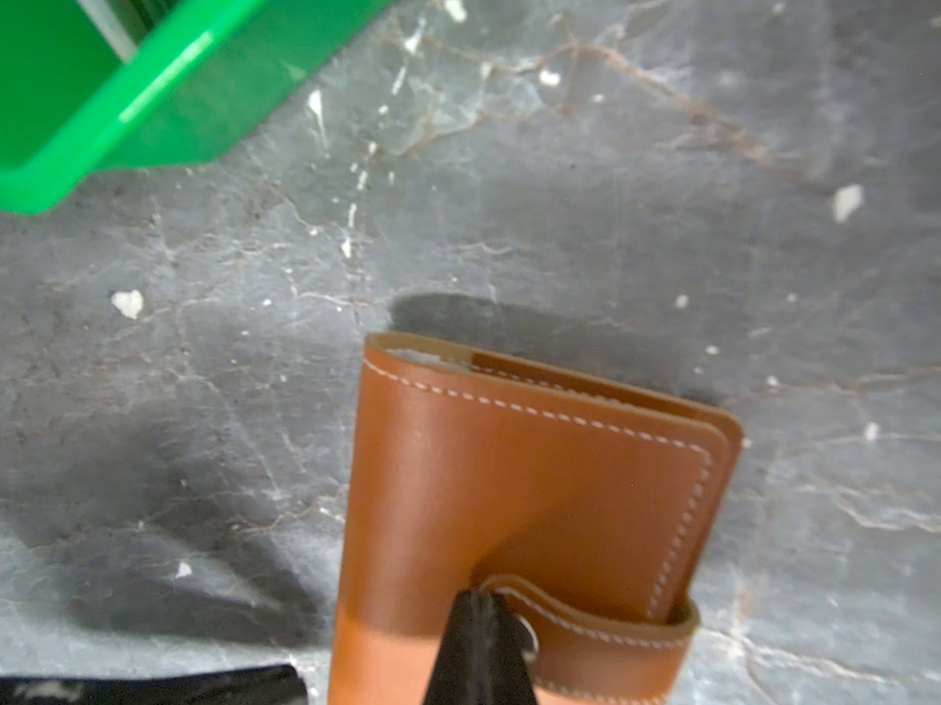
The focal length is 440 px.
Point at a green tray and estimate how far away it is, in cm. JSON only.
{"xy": [33, 178], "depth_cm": 5.9}
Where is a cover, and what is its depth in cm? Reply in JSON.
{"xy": [526, 486], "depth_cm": 8.6}
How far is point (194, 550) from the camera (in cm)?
12.4
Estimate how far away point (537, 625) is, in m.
0.087
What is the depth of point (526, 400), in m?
0.082
